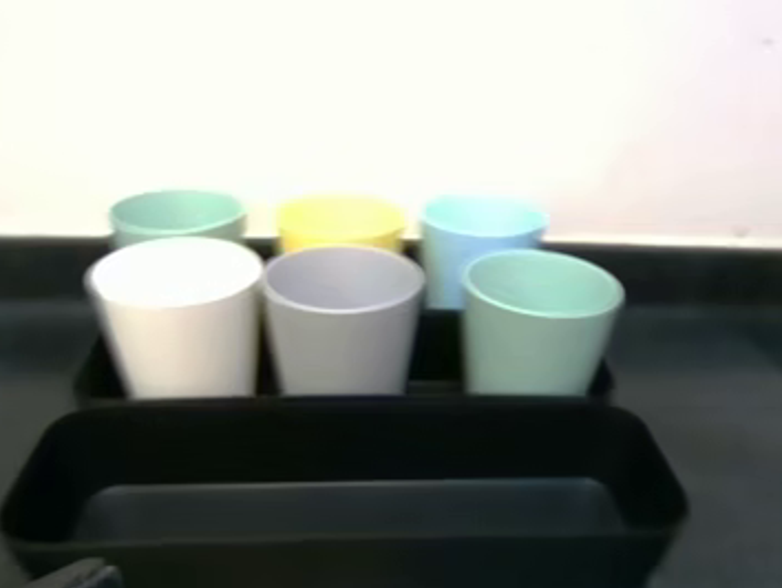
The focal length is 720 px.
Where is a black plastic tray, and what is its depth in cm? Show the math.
Pixel: (345, 562)
Opposite edges: (0, 509), (680, 488)
Size in the image = √((680 − 0)² + (509 − 488)²) = 680 px
Physical size ≈ 25.8 cm
Distance = focal length × physical size ÷ size in the image = 720 × 25.8 ÷ 680 = 27.3 cm
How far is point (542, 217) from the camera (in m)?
0.415
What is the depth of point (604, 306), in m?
0.345
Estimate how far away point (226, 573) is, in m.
0.263
